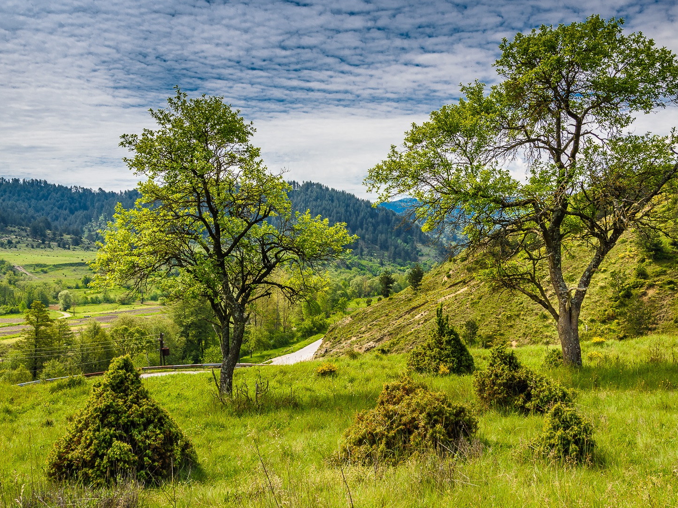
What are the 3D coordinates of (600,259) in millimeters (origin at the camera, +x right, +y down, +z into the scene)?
(8435, 196, 11210)

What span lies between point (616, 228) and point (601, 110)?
3936 mm

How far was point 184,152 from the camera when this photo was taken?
485 inches

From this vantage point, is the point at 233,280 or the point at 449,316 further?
the point at 449,316

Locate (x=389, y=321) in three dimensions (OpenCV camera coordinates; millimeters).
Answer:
(8145, 10897, 56157)

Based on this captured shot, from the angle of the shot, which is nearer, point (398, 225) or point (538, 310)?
point (398, 225)

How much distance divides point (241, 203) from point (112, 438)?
29.1 ft

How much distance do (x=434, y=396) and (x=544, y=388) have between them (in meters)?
2.71

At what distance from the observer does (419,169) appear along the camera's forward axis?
11841 mm

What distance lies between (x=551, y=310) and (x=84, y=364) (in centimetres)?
5877

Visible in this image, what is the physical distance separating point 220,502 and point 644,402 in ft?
30.4

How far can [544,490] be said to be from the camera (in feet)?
13.5

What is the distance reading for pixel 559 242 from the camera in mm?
11815

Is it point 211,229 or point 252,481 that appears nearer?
point 252,481

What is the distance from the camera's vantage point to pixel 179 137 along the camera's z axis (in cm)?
1229

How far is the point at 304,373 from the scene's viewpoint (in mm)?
16094

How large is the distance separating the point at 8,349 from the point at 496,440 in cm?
7034

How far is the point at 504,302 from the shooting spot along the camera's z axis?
4322cm

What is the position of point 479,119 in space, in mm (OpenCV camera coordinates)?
(4634, -4430, 11546)

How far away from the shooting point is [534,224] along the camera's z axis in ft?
39.3

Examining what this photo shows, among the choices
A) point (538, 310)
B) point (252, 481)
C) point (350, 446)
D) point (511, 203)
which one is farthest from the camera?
point (538, 310)

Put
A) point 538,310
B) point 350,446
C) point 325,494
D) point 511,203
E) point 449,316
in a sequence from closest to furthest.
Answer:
point 325,494
point 350,446
point 511,203
point 538,310
point 449,316

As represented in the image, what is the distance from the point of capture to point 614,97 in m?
10.7
